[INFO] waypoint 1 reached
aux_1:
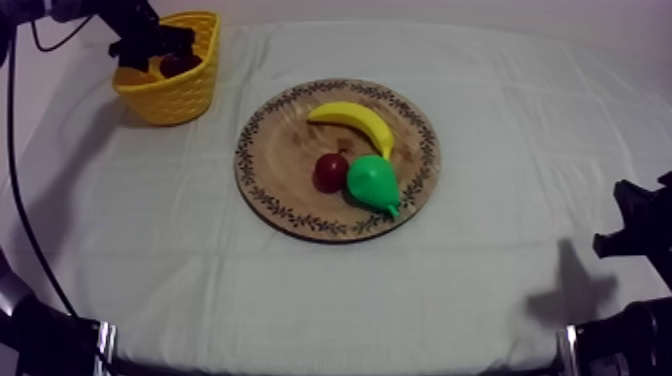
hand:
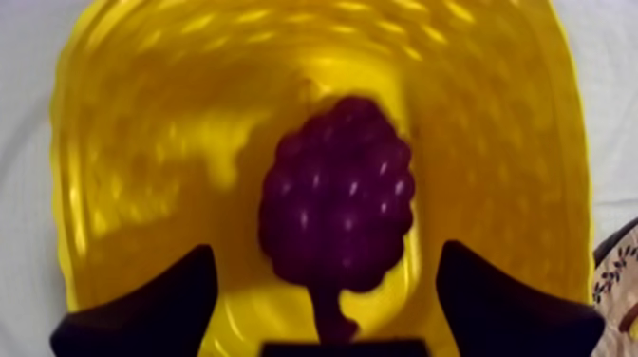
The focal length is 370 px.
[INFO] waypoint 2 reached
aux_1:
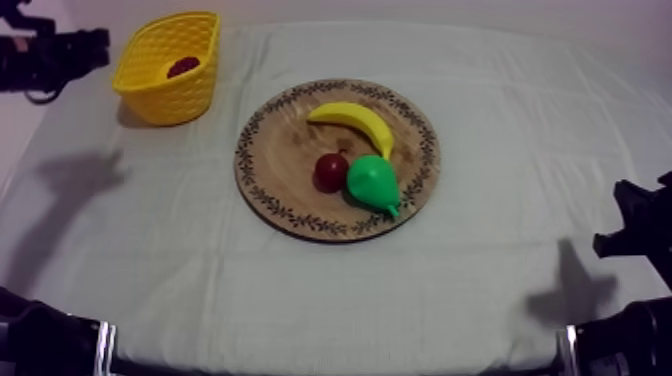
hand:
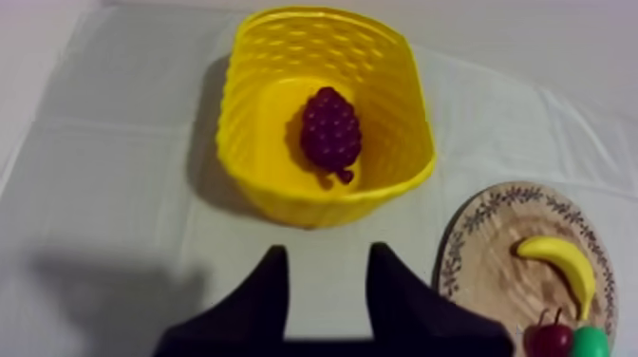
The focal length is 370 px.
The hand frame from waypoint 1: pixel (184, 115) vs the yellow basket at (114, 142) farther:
pixel (184, 115)
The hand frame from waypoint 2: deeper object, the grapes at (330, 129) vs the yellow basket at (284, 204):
grapes
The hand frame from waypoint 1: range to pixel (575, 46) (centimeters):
22.8
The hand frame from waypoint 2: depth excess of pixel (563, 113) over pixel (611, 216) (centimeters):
8.4
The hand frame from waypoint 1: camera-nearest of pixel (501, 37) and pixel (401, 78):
pixel (501, 37)
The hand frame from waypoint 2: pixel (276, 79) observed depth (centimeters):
46.2
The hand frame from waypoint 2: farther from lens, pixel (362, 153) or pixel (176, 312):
pixel (362, 153)
